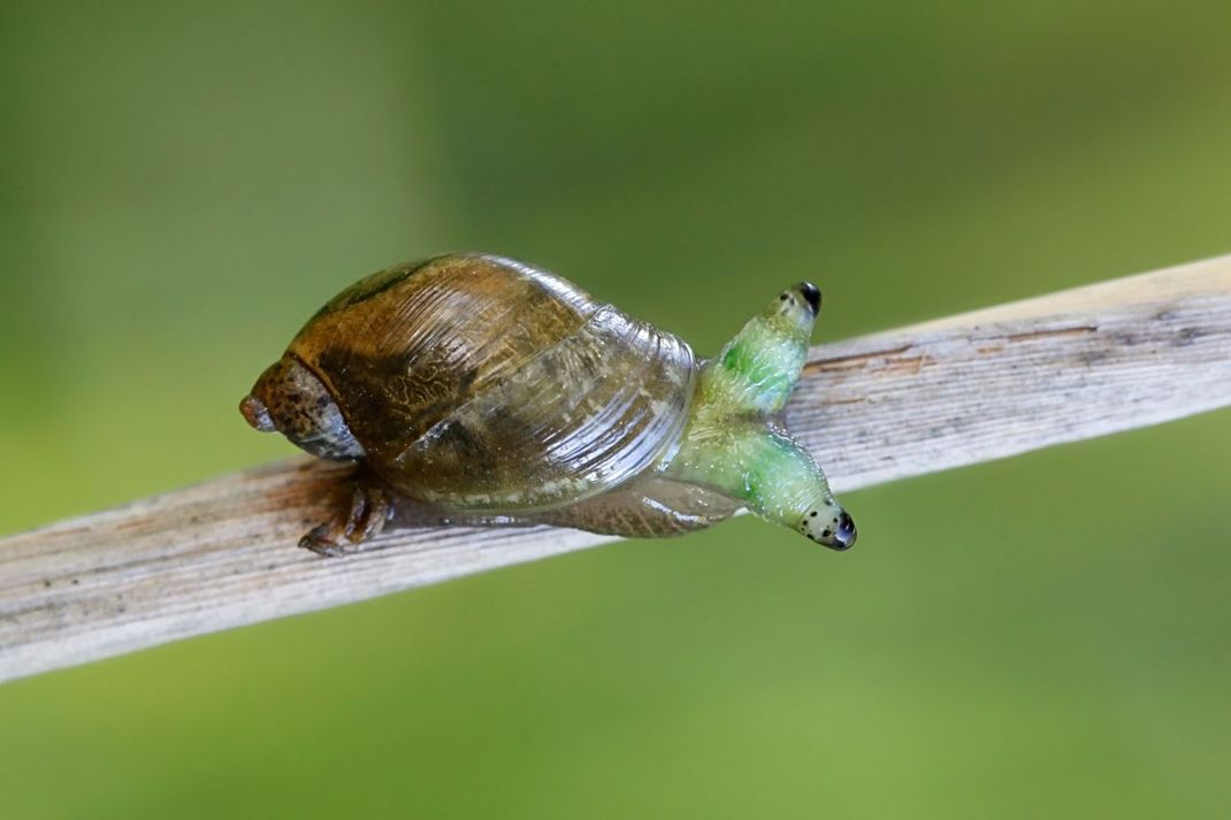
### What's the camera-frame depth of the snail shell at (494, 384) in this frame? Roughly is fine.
4cm

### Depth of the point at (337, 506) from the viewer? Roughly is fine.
4cm

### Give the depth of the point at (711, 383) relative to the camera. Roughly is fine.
4cm

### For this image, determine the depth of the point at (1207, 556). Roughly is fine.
5cm

